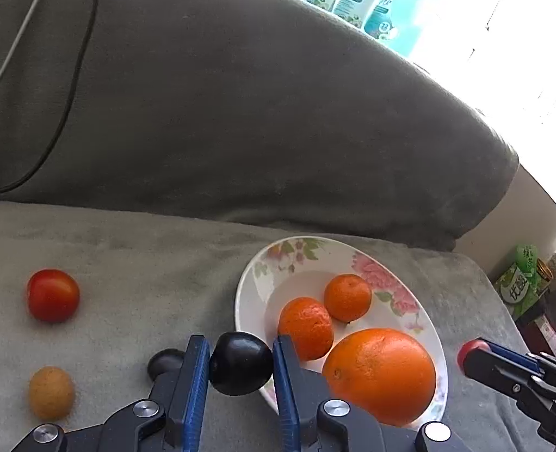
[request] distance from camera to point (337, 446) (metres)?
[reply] It's 0.066 metres away.
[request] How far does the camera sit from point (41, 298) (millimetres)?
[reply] That's 144 millimetres.
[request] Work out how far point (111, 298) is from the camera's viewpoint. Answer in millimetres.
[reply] Somewhere near 185 millimetres.
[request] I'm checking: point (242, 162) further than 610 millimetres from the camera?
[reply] No
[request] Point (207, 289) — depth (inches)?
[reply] 8.8 inches.
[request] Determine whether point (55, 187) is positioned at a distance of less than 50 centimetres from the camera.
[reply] Yes
